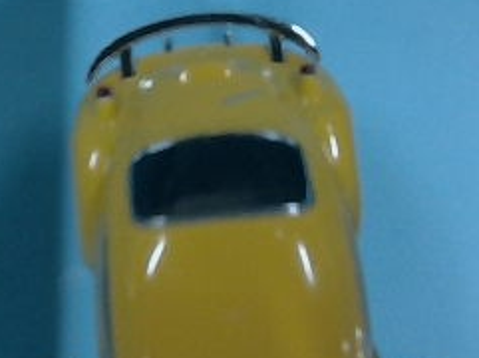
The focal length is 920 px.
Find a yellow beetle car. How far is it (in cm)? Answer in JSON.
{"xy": [217, 189], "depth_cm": 12.8}
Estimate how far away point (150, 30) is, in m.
0.184
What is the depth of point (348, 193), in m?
0.141
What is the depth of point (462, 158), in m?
0.196
